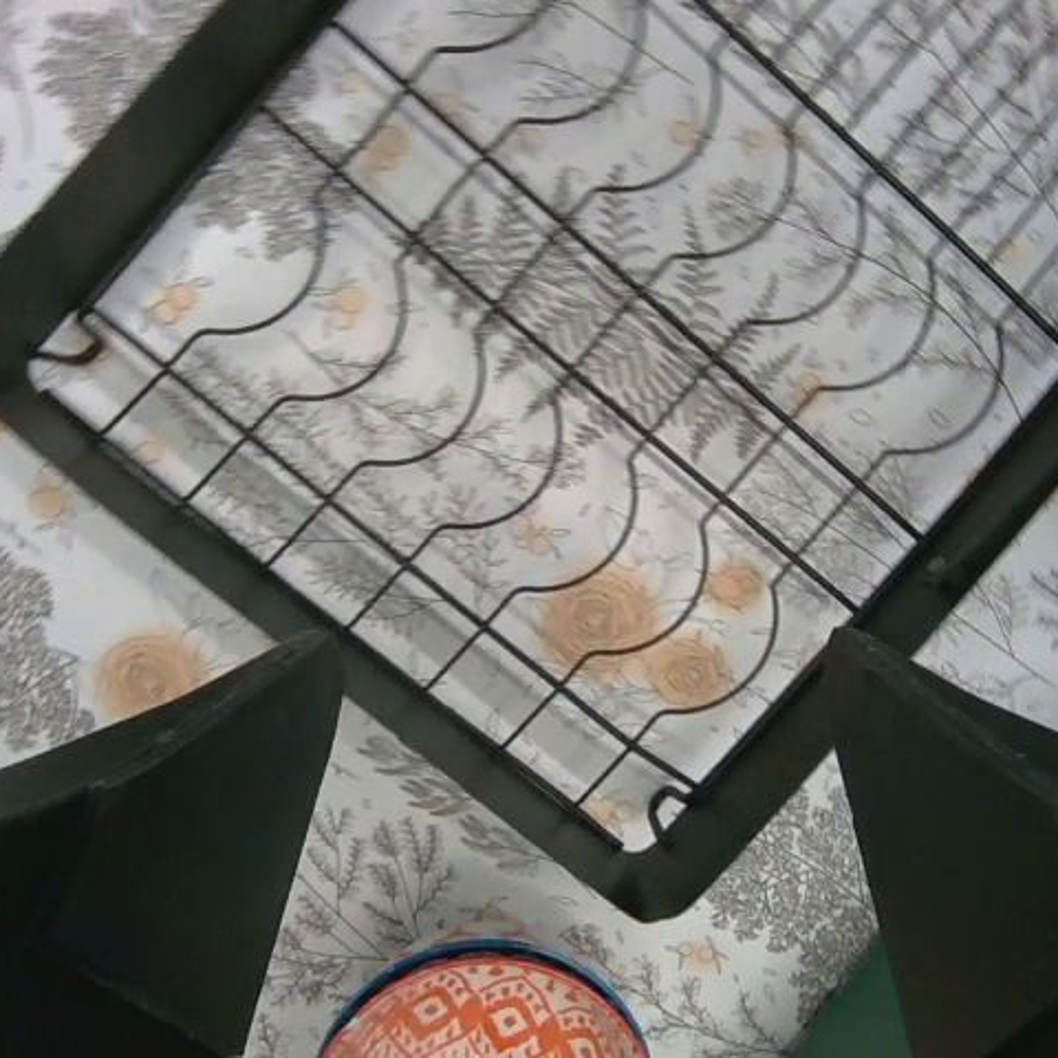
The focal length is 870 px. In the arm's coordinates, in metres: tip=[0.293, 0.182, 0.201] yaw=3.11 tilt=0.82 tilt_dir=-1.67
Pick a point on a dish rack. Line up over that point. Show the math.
Dish rack: pixel (580, 353)
Spot straight below the gripper: (552, 560)
Offset right in the image ≈ 0.010 m
Offset up in the image ≈ 0.079 m
Image right, in the arm's axes = (cos(yaw), sin(yaw)) = (cos(3.11), sin(3.11)) = (-1.000, 0.032)
Image up, in the arm's axes = (-sin(yaw), cos(yaw)) = (-0.032, -1.000)
Move = offset right × image right + offset up × image up = 0.010 × (-1.000, 0.032) + 0.079 × (-0.032, -1.000) = (-0.013, -0.079) m
New position = tip + move = (0.293, 0.182) + (-0.013, -0.079) = (0.280, 0.103) m
Distance to move = √((-0.013)² + (-0.079)²) = 0.080 m
Already lined up (within 0.02 m)? 0.080 ≥ 0.02, so no
